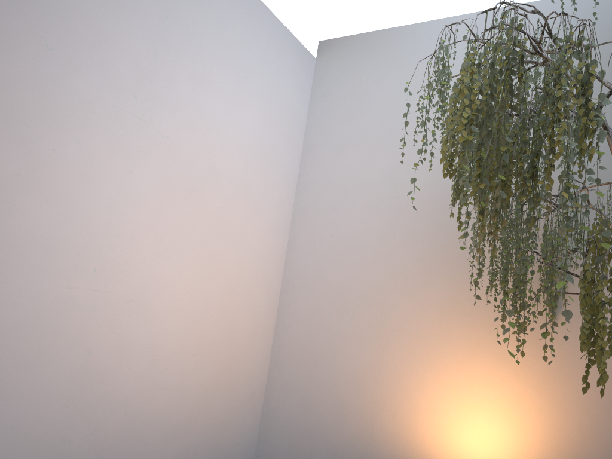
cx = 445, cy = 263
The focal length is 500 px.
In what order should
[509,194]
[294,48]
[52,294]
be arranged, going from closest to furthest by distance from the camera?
[509,194] → [52,294] → [294,48]

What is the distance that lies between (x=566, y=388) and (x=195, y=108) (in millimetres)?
2636

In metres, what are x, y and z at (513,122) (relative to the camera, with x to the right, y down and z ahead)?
(0.28, -0.61, 2.18)

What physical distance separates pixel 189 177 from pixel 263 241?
70 centimetres

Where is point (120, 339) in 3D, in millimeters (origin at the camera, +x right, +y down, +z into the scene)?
(-1573, 368, 2428)

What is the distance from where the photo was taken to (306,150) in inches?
148

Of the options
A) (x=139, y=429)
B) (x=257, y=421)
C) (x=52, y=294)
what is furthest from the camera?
(x=257, y=421)

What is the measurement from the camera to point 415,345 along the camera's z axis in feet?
10.3

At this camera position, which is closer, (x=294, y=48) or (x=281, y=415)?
(x=281, y=415)

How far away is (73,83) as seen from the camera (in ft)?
7.27

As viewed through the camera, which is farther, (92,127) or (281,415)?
(281,415)

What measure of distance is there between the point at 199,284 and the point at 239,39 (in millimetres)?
1558

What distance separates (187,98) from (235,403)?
1.83 meters

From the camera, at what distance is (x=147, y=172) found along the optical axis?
2559mm

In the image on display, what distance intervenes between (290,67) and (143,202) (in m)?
1.61

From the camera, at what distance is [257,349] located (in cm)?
334

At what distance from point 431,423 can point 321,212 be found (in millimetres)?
1671

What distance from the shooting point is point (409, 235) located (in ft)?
10.9

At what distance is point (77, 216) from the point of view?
223 centimetres

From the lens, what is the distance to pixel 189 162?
9.21ft

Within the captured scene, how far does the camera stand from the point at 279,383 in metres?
3.39

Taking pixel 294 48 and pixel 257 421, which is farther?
pixel 294 48

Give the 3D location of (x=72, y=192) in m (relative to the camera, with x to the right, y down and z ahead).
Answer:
(-1.66, -0.31, 2.21)
